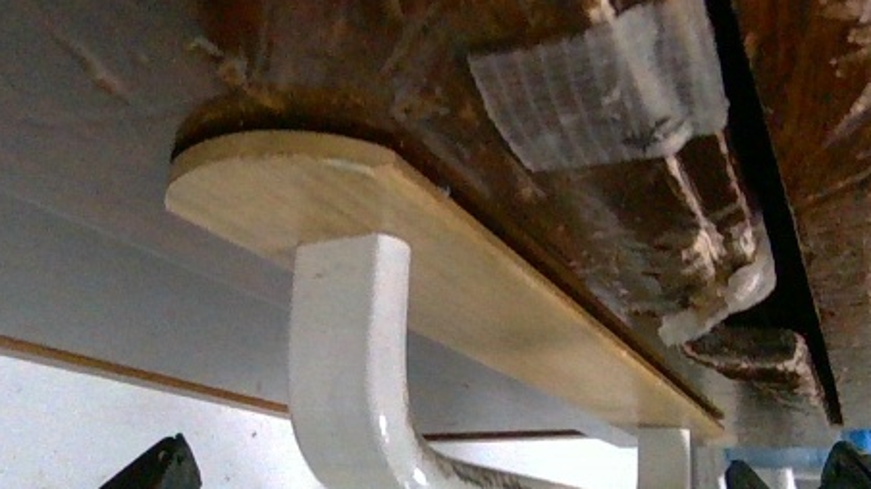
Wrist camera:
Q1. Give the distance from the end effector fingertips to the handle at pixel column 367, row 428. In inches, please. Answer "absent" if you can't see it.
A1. About 1.0in.

